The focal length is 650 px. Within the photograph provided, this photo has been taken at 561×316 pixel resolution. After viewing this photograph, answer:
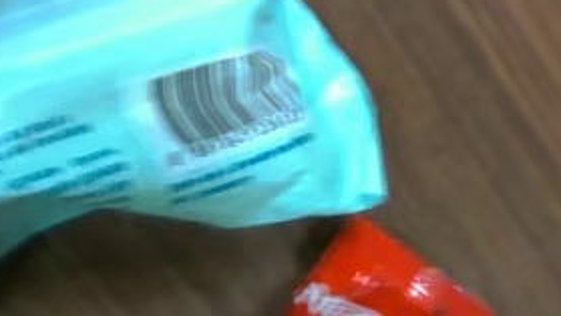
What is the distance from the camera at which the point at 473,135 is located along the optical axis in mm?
149

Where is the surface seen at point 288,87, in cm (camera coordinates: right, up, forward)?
(0.1, 1.0, 10.1)

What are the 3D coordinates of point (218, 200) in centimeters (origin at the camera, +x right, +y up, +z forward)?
(-0.9, -0.6, 9.6)

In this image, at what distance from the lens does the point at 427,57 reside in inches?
5.73

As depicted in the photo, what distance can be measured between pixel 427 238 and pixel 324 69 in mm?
53

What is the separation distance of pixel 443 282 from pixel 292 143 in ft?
0.156

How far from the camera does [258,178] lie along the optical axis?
9.8 cm

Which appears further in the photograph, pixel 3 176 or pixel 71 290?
pixel 71 290

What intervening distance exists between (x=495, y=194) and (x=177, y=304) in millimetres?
75

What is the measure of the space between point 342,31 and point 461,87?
30mm

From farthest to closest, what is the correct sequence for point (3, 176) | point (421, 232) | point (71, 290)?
point (421, 232) → point (71, 290) → point (3, 176)

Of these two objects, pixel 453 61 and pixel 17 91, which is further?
pixel 453 61

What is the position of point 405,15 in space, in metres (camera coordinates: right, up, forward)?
(0.025, 0.029, 0.144)

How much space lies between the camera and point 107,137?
0.272ft

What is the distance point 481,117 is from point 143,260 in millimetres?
80

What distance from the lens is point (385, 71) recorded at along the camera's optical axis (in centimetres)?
14.2

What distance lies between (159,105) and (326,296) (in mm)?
55

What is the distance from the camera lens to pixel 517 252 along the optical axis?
0.500ft

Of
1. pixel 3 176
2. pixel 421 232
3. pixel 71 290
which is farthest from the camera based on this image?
pixel 421 232

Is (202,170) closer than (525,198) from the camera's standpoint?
Yes

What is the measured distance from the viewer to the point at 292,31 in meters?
0.107

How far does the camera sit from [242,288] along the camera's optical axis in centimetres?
13.0

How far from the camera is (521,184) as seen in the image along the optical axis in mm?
153
